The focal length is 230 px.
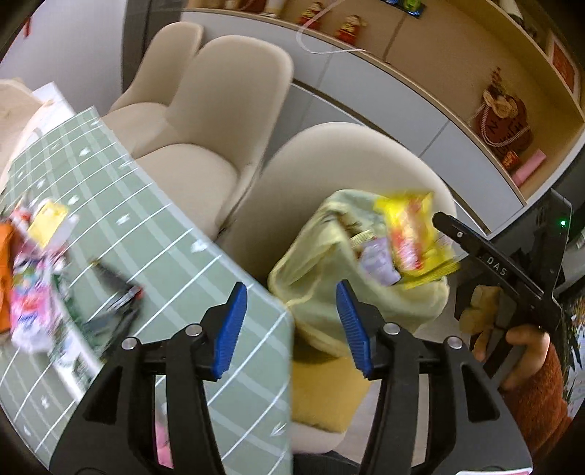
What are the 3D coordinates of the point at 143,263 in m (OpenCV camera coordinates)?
(-0.158, 0.032, 0.203)

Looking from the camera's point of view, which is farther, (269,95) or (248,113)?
(248,113)

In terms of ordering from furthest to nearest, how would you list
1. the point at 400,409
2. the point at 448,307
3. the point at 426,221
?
the point at 448,307
the point at 426,221
the point at 400,409

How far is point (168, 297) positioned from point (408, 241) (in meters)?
0.267

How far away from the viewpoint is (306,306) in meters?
0.245

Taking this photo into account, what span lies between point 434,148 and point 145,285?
775 mm

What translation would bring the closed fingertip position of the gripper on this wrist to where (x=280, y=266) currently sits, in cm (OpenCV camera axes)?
(-1.3, 1.0, 16.9)

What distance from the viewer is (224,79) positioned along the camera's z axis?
0.581m

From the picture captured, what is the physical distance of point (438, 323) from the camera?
4.102 ft

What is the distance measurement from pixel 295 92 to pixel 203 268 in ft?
2.331

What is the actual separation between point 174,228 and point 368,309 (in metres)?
0.229

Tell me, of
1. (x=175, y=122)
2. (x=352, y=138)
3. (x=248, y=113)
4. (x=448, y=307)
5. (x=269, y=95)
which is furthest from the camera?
(x=448, y=307)

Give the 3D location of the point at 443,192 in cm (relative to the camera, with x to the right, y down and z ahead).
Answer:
(26.7, -7.2, 32.2)

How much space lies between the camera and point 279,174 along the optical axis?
31.1 centimetres

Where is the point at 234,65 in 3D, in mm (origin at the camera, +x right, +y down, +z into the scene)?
(-177, -530, 549)

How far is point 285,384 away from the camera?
0.188 metres

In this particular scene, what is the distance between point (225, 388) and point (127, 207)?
0.235 metres

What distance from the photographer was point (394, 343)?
6.3 centimetres

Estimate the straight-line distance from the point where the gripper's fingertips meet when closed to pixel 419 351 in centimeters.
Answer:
8.4

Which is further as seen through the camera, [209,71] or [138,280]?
[209,71]

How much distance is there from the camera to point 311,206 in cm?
32.9

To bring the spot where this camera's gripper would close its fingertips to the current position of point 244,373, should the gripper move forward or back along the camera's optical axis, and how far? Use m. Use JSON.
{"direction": "forward", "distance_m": 0.051}

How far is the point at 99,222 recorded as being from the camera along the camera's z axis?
201 millimetres

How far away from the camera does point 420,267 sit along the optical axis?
0.218 metres

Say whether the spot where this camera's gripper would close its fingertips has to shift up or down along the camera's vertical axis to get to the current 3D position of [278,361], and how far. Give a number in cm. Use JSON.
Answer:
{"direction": "down", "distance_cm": 9.4}

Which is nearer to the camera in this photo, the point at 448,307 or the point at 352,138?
the point at 352,138

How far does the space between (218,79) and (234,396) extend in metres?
0.801
